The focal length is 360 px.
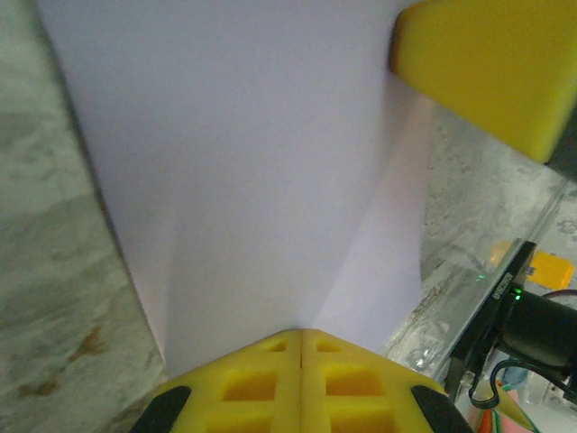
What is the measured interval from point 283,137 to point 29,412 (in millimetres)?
58

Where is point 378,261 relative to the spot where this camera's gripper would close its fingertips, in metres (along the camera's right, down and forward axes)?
(0.027, -0.020, 0.024)

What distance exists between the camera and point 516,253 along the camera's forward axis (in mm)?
366

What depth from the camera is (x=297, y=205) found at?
7.7cm

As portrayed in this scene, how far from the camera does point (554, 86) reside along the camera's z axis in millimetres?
63

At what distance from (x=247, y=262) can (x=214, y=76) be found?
0.036m

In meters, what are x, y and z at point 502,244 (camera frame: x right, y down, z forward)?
(0.169, 0.022, 0.282)

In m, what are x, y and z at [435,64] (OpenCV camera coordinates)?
(0.031, -0.033, 0.076)

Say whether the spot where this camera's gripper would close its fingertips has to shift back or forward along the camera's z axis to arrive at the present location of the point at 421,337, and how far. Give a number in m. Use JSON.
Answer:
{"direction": "forward", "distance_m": 0.096}

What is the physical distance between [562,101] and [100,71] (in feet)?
0.245

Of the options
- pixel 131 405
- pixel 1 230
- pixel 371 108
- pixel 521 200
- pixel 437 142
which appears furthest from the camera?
pixel 521 200

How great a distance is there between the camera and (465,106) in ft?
0.245

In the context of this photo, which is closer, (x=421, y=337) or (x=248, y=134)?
(x=248, y=134)

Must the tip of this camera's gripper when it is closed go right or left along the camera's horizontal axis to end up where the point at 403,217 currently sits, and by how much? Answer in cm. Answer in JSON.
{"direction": "right", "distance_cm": 3.6}

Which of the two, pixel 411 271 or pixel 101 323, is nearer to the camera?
pixel 101 323

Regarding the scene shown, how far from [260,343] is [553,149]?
0.073 m

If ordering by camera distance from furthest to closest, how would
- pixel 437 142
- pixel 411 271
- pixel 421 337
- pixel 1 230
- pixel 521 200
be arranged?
pixel 521 200
pixel 421 337
pixel 411 271
pixel 437 142
pixel 1 230

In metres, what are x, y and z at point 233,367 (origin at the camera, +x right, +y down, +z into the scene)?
(-0.012, 0.030, 0.071)

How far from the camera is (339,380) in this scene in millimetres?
72

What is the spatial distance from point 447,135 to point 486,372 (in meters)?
0.273

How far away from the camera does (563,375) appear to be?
11.32 inches

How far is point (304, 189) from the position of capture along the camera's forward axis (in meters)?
0.077

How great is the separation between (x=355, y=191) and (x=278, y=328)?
4.0 cm

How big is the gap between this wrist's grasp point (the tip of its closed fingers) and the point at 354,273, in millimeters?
29

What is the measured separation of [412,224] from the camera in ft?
0.423

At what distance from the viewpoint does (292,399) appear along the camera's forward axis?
60mm
